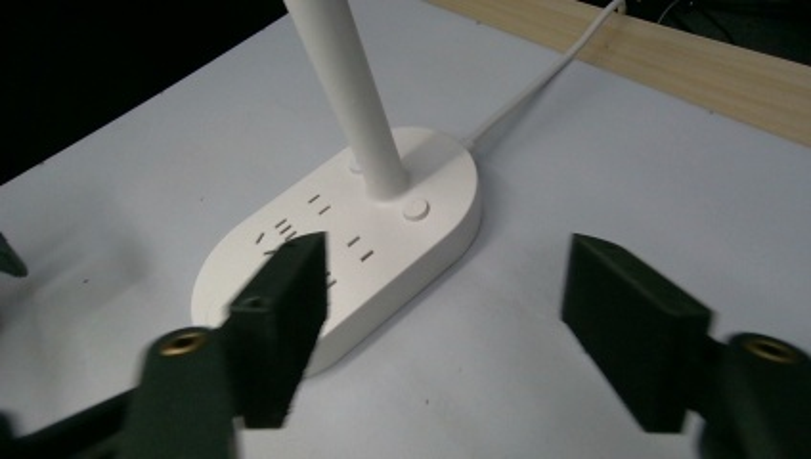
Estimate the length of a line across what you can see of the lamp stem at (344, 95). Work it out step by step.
Physical span ≈ 2.1 cm
Endpoints: (329, 102), (373, 84)
Span in pixels = sqrt((373 - 329)^2 + (102 - 84)^2) = 48 px
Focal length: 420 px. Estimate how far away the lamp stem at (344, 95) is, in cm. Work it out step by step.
Depth = focal length * physical span / span in pixels = 420 * 2.1 / 48 = 18.4 cm
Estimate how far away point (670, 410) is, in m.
0.07
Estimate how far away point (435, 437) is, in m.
0.19
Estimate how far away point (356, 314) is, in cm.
20.5
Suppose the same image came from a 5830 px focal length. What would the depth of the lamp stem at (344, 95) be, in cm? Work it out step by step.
Depth = focal length * physical span / span in pixels = 5830 * 2.1 / 48 = 255.1 cm
